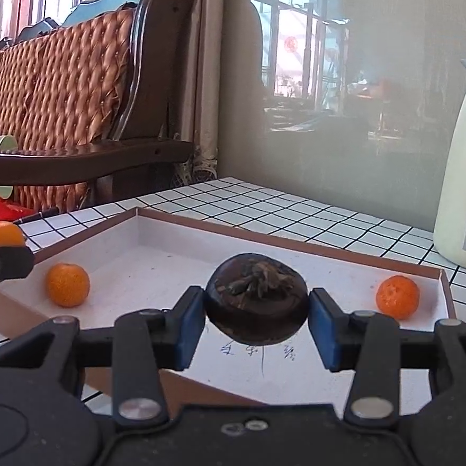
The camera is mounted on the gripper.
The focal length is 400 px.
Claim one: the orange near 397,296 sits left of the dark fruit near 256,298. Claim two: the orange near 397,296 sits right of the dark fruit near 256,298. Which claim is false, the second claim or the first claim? the first claim
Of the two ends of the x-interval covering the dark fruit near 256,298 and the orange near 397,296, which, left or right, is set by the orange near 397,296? right
